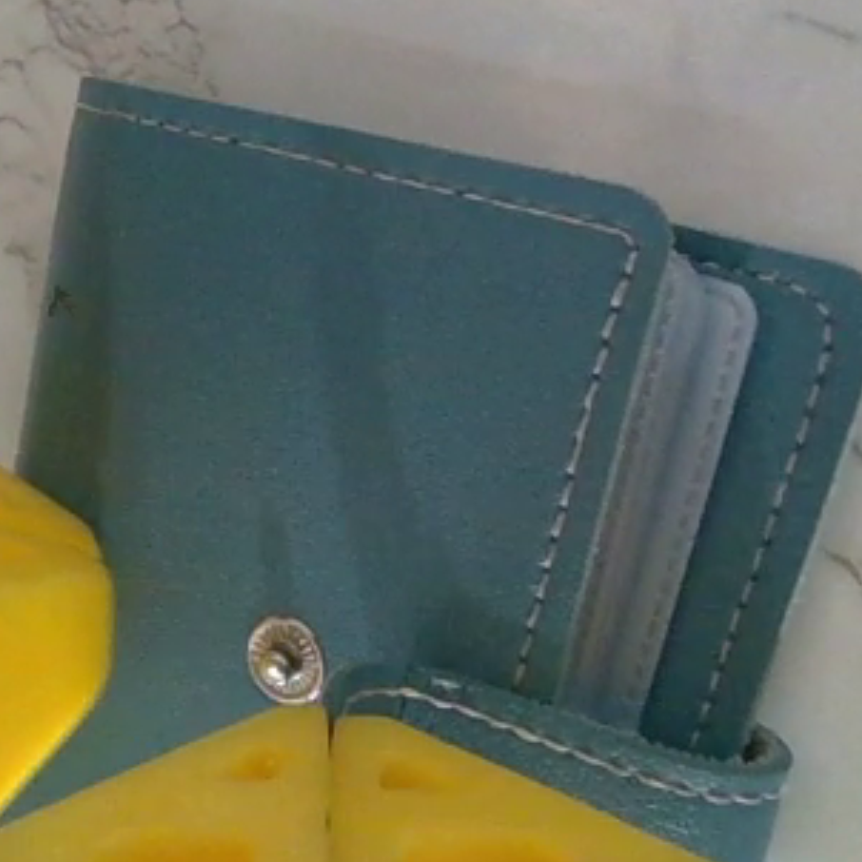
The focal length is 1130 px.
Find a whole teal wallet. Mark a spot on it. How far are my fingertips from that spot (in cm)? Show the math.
Where the fingertips would meet: at (329, 774), depth ≈ 9.3 cm
Whole teal wallet: at (426, 403), depth ≈ 10.2 cm
Ahead = object depth − fingertip depth = 10.2 − 9.3 = 0.9 cm
Right of the fingertips ≈ 0.9 cm
Down from the fingertips ≈ -3.0 cm
Total distance = √(ahead² + right² + down²) = √(0.9² + 0.9² + (-3.0)²) = 3.3 cm
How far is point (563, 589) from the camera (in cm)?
9.6
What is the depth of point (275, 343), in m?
0.110
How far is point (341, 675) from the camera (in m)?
0.108
